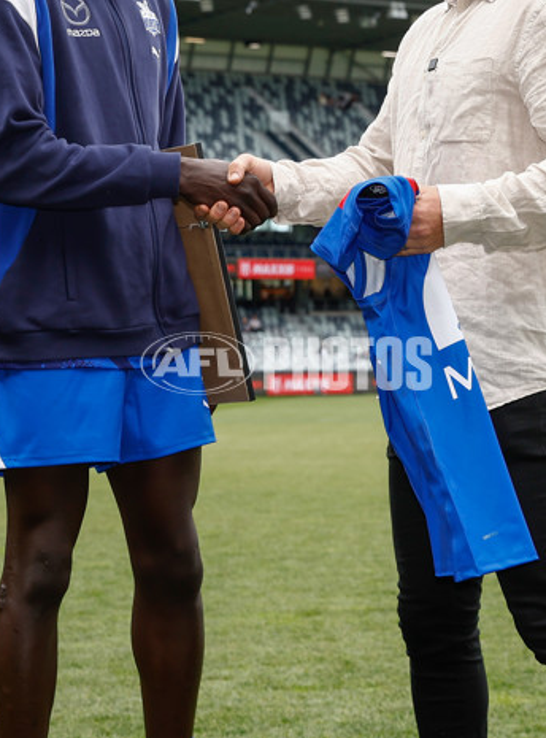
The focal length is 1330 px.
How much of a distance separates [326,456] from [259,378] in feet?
66.8

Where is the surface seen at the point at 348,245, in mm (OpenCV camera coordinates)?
(142, -233, 2504)

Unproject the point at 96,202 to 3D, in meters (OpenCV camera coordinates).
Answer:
(-0.33, -0.31, 2.51)

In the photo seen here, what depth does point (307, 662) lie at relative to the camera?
507cm

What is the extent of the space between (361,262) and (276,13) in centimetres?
4029

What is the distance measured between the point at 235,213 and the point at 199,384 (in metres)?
0.39

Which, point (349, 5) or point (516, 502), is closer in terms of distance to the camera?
point (516, 502)

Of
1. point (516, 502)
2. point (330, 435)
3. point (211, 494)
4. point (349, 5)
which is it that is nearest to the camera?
point (516, 502)

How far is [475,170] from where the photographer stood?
2.60m

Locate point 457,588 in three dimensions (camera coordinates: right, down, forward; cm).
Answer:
(37, 44, 268)

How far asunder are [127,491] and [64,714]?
1.81m

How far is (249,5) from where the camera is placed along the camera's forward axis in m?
39.8

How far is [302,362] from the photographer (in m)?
39.6

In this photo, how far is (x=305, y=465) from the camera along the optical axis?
14.3 meters

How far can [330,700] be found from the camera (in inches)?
175

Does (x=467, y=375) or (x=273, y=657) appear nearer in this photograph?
(x=467, y=375)

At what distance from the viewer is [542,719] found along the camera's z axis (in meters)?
4.13

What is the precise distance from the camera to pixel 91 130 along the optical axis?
2.65 m

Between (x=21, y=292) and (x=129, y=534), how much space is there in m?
0.55

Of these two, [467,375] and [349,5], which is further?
[349,5]

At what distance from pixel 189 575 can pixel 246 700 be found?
1.80 m

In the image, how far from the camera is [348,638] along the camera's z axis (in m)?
5.50

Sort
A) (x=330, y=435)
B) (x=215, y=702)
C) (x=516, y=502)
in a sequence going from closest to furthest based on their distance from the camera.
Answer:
(x=516, y=502), (x=215, y=702), (x=330, y=435)
